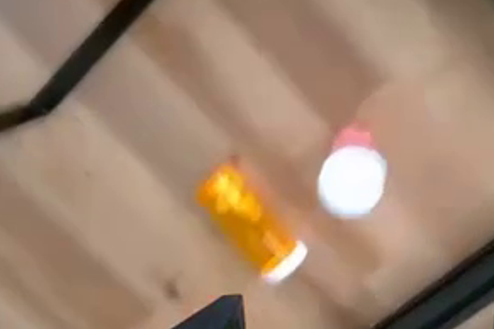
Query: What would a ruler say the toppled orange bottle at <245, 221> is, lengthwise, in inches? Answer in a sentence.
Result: The physical length of the toppled orange bottle at <245, 221> comes to roughly 2.6in.
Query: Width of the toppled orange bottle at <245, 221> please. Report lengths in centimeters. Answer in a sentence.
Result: The estimated width of the toppled orange bottle at <245, 221> is 3.0cm.
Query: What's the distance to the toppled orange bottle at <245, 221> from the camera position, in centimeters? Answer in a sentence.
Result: The toppled orange bottle at <245, 221> has a depth from the camera of 28.6cm.
